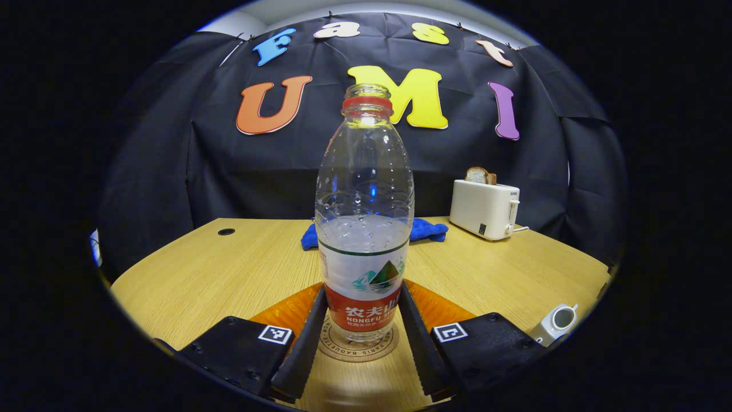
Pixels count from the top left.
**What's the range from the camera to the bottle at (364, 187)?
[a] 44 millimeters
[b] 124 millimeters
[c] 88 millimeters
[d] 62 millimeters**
[c]

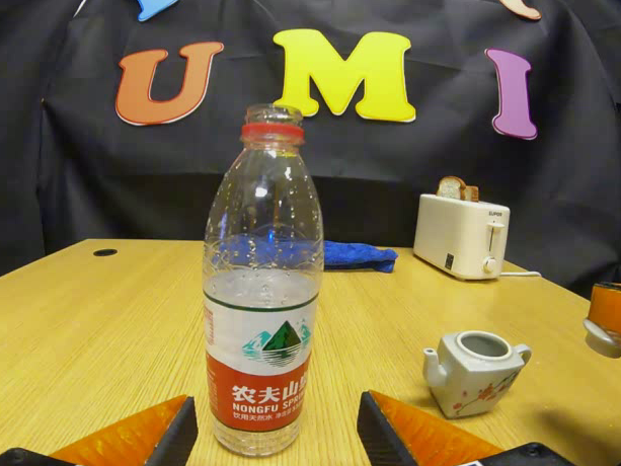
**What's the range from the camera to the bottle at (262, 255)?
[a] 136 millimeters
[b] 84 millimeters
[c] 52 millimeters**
[a]

